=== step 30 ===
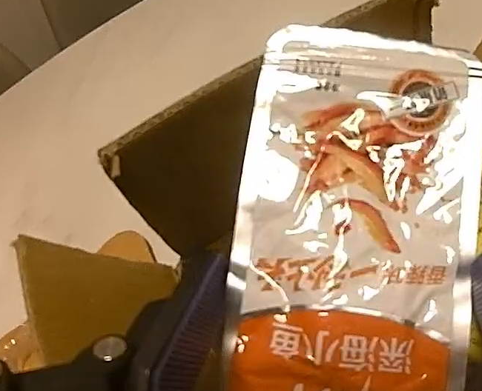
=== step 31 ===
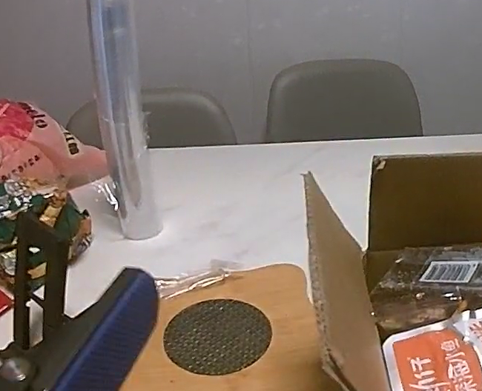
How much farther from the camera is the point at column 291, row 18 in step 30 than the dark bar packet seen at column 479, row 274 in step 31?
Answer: 24.2 centimetres
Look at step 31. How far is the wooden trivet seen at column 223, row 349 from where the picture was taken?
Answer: roughly 37.1 centimetres
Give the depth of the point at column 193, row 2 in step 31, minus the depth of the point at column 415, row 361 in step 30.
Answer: 96.4 centimetres
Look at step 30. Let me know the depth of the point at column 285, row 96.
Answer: roughly 13.0 centimetres
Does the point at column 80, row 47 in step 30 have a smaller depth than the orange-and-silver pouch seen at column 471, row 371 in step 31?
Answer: no
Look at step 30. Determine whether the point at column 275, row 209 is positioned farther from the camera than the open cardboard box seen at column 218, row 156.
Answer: no
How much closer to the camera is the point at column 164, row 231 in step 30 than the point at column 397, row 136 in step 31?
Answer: 90.4 centimetres
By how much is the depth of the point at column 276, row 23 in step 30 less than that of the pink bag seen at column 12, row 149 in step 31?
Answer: 13.3 centimetres
